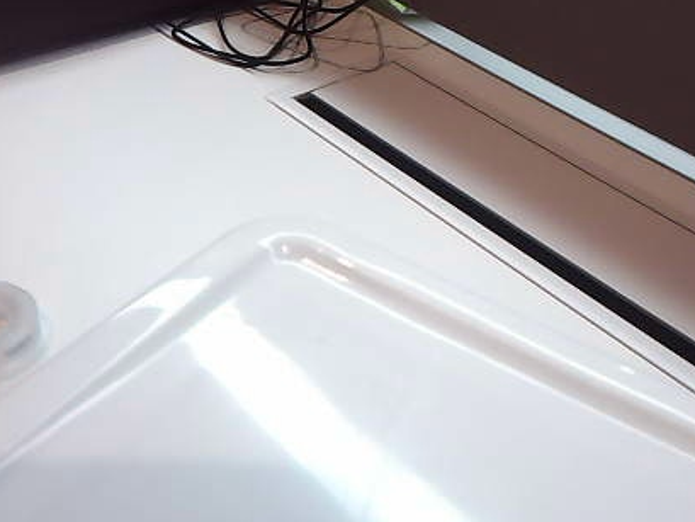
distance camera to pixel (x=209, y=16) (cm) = 60
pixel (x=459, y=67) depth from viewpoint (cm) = 57
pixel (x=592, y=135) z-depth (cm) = 50
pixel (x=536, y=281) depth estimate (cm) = 39
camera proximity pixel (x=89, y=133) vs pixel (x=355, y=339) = pixel (x=355, y=339)
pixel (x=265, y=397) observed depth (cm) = 33
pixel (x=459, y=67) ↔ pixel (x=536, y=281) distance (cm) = 23
